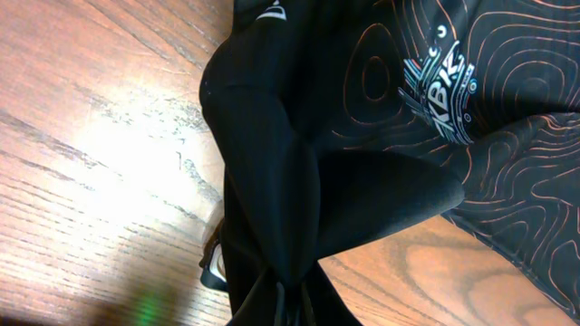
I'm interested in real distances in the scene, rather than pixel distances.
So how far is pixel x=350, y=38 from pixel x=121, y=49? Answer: Looks like 12.9 centimetres.
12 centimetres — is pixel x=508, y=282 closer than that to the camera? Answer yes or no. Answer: no
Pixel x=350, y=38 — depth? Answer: 17.9 centimetres, roughly.
